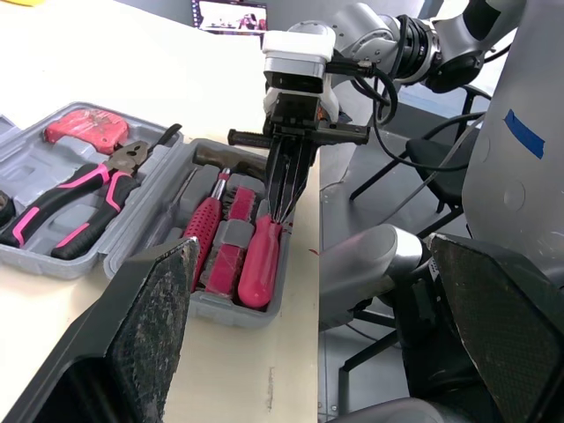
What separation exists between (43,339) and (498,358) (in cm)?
20.7

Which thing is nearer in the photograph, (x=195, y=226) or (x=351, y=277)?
(x=195, y=226)

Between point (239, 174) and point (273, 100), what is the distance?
4.13 inches

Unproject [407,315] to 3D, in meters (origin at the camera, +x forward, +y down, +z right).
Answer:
(0.349, 0.103, 0.123)

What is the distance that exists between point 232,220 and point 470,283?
206 millimetres

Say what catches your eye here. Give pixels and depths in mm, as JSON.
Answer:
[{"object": "hammer", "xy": [232, 159], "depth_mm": 344}, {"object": "red handle", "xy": [260, 260], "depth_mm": 245}]

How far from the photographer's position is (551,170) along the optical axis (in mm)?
216

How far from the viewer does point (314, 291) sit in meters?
0.27

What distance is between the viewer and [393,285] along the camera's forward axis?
419mm

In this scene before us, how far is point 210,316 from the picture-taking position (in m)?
0.22

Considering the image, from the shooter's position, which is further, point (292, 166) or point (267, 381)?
point (292, 166)

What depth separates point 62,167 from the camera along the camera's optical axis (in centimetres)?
27.4

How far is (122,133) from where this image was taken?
32.4 cm

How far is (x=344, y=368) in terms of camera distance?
1.00m

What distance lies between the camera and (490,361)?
0.08 meters

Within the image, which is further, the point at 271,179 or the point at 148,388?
the point at 271,179

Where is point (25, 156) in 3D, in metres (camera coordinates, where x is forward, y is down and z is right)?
(0.268, -0.044, -0.203)

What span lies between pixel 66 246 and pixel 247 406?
5.73 inches
